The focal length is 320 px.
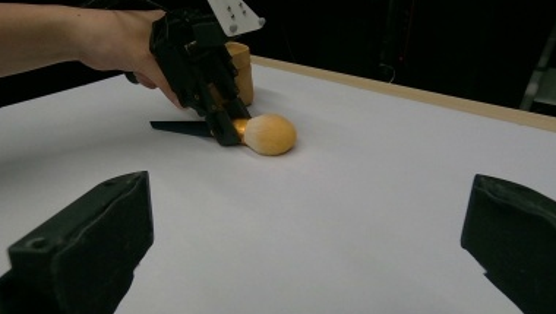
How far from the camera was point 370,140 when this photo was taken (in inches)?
13.55

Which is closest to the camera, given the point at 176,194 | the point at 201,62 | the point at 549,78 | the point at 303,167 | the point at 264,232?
the point at 264,232

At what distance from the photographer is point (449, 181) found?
0.28 metres

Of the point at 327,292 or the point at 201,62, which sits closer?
the point at 327,292

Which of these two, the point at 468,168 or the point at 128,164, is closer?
the point at 468,168

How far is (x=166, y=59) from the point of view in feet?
0.95

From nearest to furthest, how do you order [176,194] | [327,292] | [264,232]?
[327,292] → [264,232] → [176,194]

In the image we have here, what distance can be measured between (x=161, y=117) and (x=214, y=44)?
170 mm

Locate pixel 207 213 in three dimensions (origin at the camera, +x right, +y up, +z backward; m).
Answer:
(-0.059, -0.047, -0.264)

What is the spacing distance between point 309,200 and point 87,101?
41.4cm

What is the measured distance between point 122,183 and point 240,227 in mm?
180

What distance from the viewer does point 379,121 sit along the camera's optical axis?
38.1 centimetres

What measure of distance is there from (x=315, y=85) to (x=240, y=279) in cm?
34.9

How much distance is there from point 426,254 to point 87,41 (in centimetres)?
35.0

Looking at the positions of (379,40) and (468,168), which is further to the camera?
(379,40)

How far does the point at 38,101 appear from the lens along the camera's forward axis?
0.51m

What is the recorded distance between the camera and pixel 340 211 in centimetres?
25.7

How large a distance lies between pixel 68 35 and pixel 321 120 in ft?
0.92

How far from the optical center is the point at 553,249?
0.06m

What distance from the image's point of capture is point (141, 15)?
1.030 ft

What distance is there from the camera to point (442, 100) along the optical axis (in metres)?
0.47

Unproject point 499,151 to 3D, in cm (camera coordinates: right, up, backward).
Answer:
(21.9, 0.6, -31.4)

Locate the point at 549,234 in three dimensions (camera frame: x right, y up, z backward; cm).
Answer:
(5.3, -1.5, -6.2)
